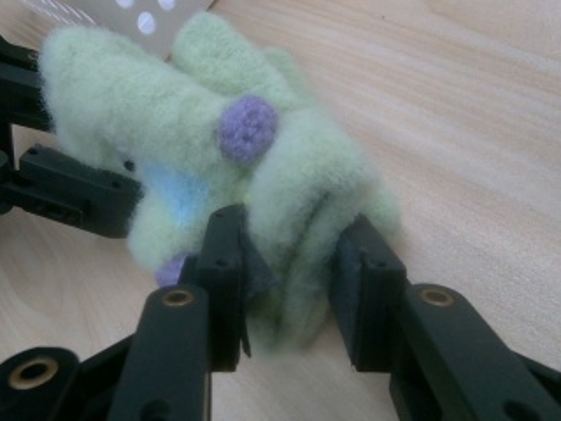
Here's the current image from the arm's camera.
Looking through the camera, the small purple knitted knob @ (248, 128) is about 0.08 meters away.
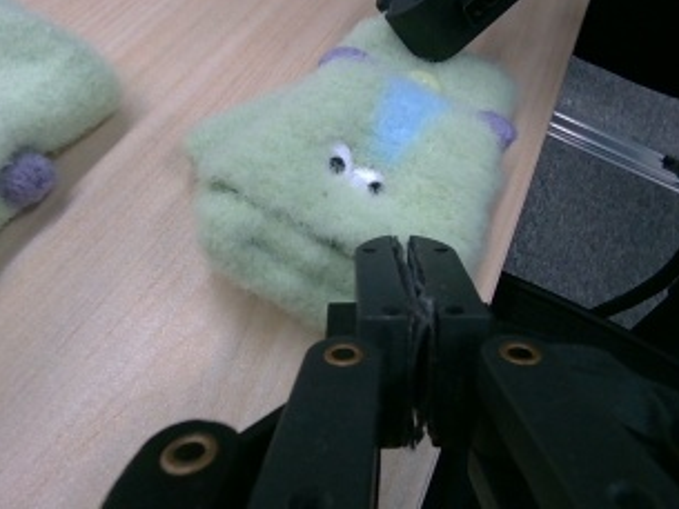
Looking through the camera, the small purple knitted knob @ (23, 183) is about 0.11 meters away.
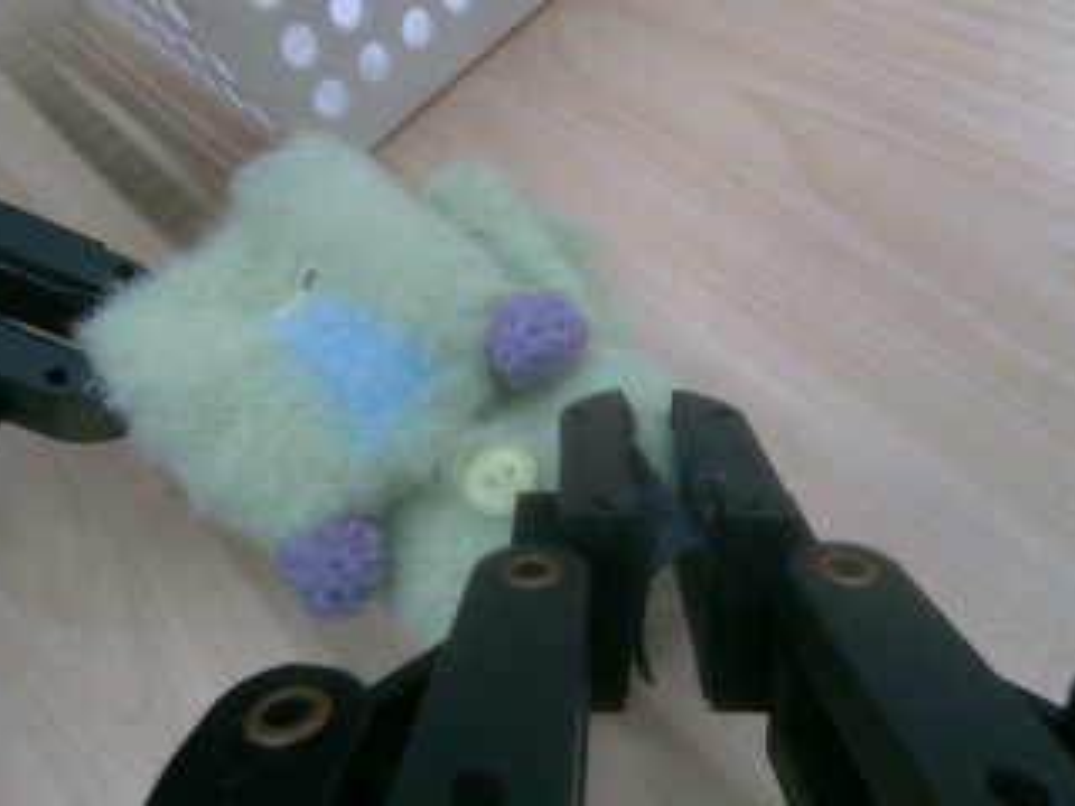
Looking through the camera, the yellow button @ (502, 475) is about 0.09 meters away.
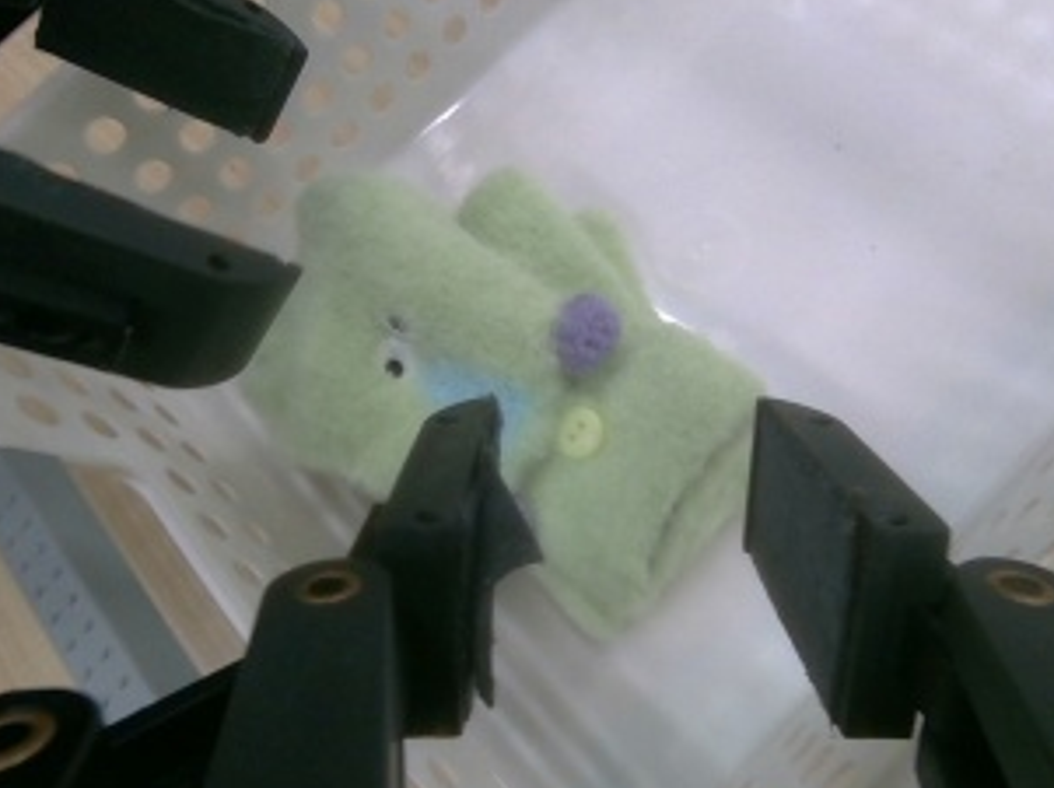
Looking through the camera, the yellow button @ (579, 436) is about 0.16 meters away.
